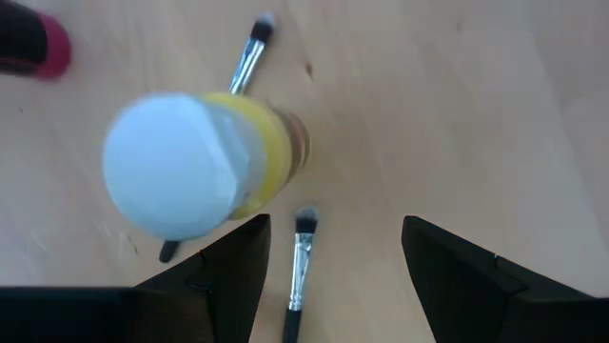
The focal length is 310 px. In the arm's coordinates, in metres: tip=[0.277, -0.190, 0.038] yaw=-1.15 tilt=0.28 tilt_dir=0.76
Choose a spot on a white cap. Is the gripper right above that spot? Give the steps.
White cap: at (190, 163)
Where the gripper would land: (336, 205)
Gap right in the picture: about -0.025 m
Gap up in the picture: about 0.025 m
Picture right, in the arm's axes = (cos(yaw), sin(yaw)) = (cos(-1.15), sin(-1.15)) = (0.408, -0.913)
Picture up, in the arm's axes = (-sin(yaw), cos(yaw)) = (0.913, 0.408)
Move = gap right * picture right + gap up * picture up = -0.025 * (0.408, -0.913) + 0.025 * (0.913, 0.408) = (0.013, 0.033) m
New position = tip + move = (0.277, -0.190) + (0.013, 0.033) = (0.290, -0.157) m
Length of the move = sqrt(0.013^2 + 0.033^2) = 0.035 m
Lined up (within 0.02 m)? 0.035 >= 0.02, so no
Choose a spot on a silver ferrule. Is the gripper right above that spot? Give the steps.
Silver ferrule: at (300, 262)
Where the gripper would land: (336, 205)
Gap right in the picture: about -0.018 m
Gap up in the picture: about -0.029 m
Picture right, in the arm's axes = (cos(yaw), sin(yaw)) = (cos(-1.15), sin(-1.15)) = (0.408, -0.913)
Picture up, in the arm's axes = (-sin(yaw), cos(yaw)) = (0.913, 0.408)
Move = gap right * picture right + gap up * picture up = -0.018 * (0.408, -0.913) + (-0.029) * (0.913, 0.408) = (-0.034, 0.005) m
New position = tip + move = (0.277, -0.190) + (-0.034, 0.005) = (0.243, -0.185) m
Length of the move = sqrt((-0.034)^2 + 0.005^2) = 0.034 m
Lined up (within 0.02 m)? 0.034 >= 0.02, so no
